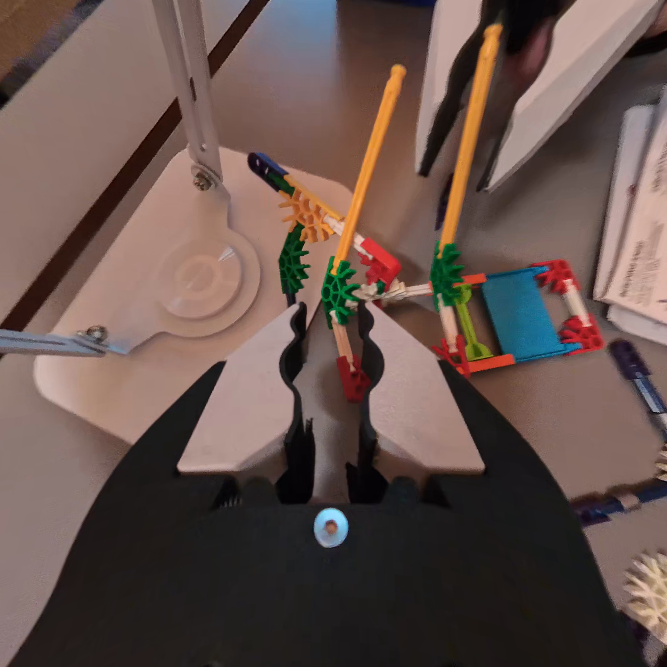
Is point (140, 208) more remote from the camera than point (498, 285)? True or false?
true
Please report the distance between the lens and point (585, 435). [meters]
0.166
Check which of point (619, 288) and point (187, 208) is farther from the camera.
point (187, 208)
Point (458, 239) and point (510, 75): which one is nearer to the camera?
point (458, 239)
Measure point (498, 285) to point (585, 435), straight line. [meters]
0.103
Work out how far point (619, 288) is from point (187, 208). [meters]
0.299
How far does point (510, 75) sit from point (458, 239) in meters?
0.166
